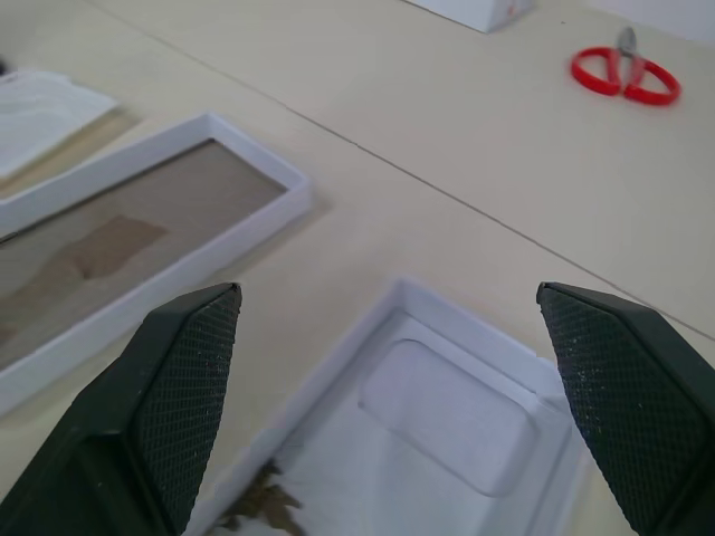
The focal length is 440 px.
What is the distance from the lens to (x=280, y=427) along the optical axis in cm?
16.5

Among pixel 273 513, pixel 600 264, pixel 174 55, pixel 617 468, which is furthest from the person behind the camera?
pixel 174 55

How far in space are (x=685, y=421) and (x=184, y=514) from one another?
0.244ft

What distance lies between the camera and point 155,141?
0.25m

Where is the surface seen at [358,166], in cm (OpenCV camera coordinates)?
(0.4, -6.2, 27.3)

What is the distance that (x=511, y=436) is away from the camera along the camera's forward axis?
0.572 feet

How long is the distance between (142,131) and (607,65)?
15.45 inches

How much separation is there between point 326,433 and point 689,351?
0.13 metres

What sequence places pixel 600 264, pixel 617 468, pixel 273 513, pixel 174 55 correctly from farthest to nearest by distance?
pixel 174 55 → pixel 600 264 → pixel 273 513 → pixel 617 468

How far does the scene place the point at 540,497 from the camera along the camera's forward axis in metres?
0.16

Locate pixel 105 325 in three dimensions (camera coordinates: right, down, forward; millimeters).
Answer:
(-100, 23, 177)

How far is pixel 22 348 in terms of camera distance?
177mm

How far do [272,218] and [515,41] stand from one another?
0.33m

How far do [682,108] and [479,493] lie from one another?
0.36 metres

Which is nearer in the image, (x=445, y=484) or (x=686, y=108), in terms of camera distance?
(x=445, y=484)

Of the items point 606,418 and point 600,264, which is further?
point 600,264

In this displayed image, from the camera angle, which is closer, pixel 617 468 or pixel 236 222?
pixel 617 468

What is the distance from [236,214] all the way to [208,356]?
16.8 cm

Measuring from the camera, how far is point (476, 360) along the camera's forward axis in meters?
0.20

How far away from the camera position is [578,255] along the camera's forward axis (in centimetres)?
23.7

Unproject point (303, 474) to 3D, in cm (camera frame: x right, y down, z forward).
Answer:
(-1.7, 7.4, 15.8)

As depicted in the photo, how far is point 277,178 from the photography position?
0.841ft

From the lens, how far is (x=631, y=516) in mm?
69
